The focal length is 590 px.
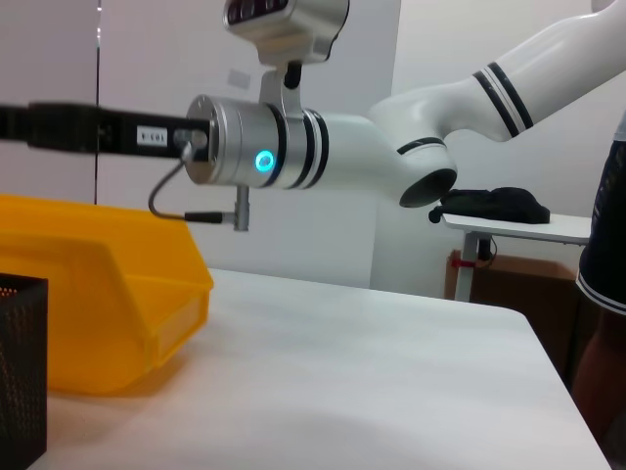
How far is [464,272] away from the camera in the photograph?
228.4 cm

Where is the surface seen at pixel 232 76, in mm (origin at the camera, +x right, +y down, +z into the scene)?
(-101, -219, 814)

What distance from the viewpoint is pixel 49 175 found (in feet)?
2.49

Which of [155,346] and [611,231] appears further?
[611,231]

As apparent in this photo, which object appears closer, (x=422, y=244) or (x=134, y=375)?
(x=134, y=375)

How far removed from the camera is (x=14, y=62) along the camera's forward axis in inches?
30.63

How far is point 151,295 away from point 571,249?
9.003ft

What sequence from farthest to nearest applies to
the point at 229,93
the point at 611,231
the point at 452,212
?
the point at 452,212 > the point at 611,231 > the point at 229,93

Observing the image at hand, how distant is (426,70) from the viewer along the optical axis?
2662 millimetres

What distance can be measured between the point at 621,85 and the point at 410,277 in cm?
122.6

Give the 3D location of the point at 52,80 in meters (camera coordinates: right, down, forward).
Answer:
(-0.324, -0.200, 0.768)

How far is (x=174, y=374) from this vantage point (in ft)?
1.63

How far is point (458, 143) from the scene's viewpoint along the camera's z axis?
270.1cm

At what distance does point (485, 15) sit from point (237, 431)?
2562 mm

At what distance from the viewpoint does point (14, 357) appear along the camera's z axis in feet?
1.07

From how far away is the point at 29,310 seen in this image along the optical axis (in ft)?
1.10

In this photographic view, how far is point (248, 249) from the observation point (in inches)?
33.65

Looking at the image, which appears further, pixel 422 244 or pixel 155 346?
pixel 422 244

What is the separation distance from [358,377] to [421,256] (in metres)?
2.36

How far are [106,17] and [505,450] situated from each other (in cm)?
73.5

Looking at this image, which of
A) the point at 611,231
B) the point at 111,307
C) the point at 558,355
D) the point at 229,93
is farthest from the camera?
the point at 558,355

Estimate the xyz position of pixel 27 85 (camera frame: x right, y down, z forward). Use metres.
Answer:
(-0.363, -0.198, 0.784)

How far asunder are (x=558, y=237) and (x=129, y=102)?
5.089ft
